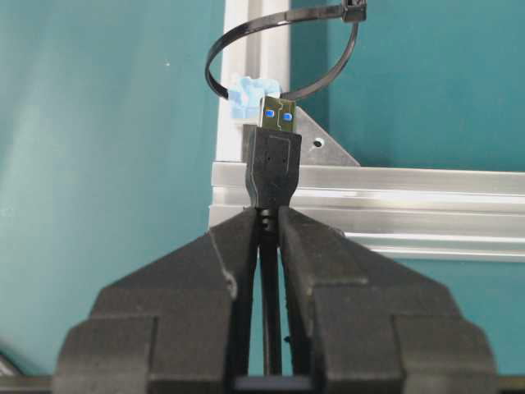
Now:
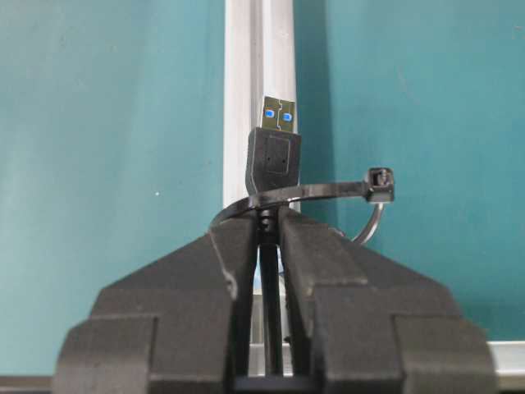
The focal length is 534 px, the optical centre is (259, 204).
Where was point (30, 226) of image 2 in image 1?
[61, 103]
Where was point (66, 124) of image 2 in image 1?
[96, 22]
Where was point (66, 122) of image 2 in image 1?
[96, 21]
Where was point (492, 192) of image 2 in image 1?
[479, 86]
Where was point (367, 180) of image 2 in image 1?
[342, 1]
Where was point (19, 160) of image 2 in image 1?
[53, 50]
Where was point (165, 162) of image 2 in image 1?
[181, 54]
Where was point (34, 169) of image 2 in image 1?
[67, 57]
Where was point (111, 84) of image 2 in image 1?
out of view
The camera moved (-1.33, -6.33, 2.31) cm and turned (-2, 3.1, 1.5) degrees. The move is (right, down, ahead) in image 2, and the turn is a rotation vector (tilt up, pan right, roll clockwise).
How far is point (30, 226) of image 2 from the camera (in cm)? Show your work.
Match in image 1: (61, 103)
Lens distortion: small
With the camera's turn undone = (61, 103) rotated by (2, -3.1, -1.5) degrees = (23, 87)
Disparity in y = 87 - 226 = -139 px
Pixels from centre = 87 - 204 = -117 px
Depth = (focal length × move down - pixels from centre × move ahead) / disparity = (534 × (-6.33) - (-117) × 2.31) / (-139) = (-3380.22 - (-270.27)) / (-139) = -3109.95 / (-139) = 22.4 cm
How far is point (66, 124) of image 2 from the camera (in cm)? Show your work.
Match in image 1: (96, 22)
Lens distortion: small
With the camera's turn undone = (96, 22) rotated by (2, -3.1, -1.5) degrees = (56, 2)
Disparity in y = 2 - 124 = -122 px
Pixels from centre = 2 - 204 = -202 px
Depth = (focal length × move down - pixels from centre × move ahead) / disparity = (534 × (-6.33) - (-202) × 2.31) / (-122) = (-3380.22 - (-466.62)) / (-122) = -2913.6 / (-122) = 23.9 cm
